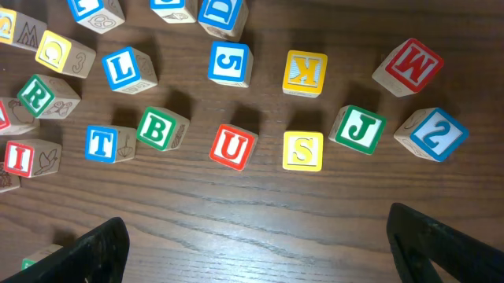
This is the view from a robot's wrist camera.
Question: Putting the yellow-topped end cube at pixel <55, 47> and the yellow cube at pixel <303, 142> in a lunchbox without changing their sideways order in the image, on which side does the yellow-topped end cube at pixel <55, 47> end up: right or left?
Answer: left

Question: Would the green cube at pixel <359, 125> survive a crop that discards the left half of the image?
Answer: yes

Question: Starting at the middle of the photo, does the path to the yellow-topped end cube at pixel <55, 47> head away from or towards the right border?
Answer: away from

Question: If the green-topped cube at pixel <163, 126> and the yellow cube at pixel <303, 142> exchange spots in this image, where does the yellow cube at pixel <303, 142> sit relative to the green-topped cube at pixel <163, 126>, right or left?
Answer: left

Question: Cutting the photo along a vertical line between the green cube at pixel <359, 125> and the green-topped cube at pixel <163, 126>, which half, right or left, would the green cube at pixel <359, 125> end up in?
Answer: right

